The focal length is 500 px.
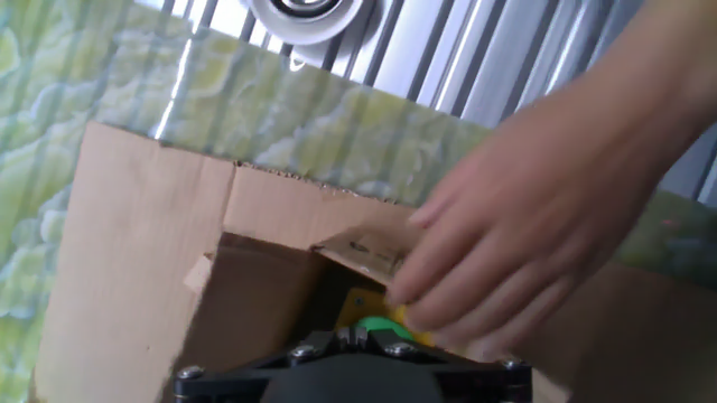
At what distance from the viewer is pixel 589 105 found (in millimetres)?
224

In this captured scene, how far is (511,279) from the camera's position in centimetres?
24.3

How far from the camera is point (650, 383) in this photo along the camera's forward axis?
15.83 inches

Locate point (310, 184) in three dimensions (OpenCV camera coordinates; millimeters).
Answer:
(-45, -11, 440)

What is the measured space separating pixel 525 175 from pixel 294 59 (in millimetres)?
278

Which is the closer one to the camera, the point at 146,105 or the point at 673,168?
the point at 673,168

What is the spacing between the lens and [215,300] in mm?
263

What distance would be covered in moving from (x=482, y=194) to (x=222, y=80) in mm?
302

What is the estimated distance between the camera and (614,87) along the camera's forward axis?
221 millimetres

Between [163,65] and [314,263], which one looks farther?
[163,65]

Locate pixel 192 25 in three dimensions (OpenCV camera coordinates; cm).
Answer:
(-15.4, -15.5, 46.0)

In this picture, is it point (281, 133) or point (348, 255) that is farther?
point (281, 133)

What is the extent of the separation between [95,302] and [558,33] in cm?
46.9

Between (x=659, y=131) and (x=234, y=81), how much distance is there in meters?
0.345

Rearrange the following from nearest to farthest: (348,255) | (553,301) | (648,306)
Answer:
(553,301) < (348,255) < (648,306)

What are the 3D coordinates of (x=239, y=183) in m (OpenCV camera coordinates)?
(-0.109, -0.012, 0.447)

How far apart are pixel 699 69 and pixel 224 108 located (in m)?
0.360

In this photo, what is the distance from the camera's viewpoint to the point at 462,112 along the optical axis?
429mm

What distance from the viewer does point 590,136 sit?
22.2cm

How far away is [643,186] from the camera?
0.747ft

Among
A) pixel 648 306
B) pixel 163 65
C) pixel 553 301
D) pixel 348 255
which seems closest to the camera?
pixel 553 301

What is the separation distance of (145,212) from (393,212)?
22.4cm

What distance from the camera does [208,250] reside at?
449 millimetres
